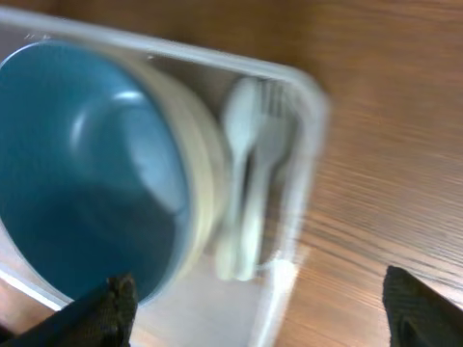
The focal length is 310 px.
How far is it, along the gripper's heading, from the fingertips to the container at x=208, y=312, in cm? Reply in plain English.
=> 14.3 cm from the fingertips.
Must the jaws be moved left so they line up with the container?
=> Yes
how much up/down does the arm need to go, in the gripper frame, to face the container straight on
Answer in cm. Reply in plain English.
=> Offset is 17.5 cm down.
